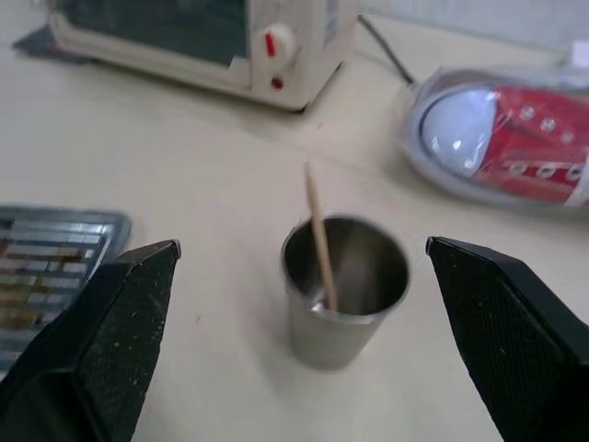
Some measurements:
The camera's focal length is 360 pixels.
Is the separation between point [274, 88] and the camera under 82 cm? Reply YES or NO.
YES
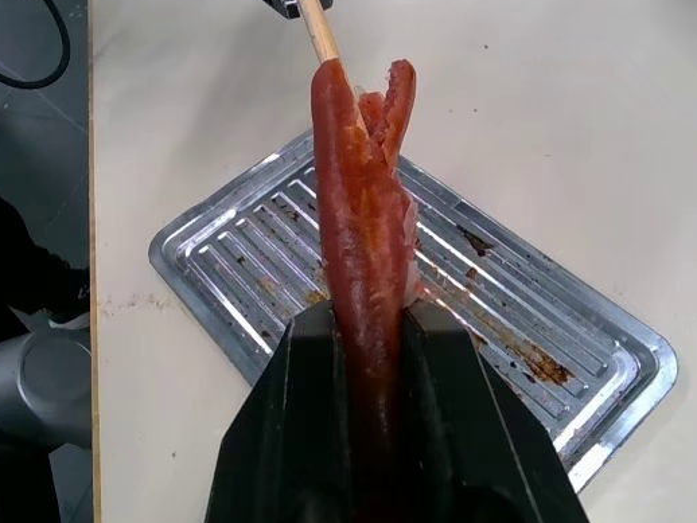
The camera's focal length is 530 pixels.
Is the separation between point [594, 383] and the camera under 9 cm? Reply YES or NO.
NO
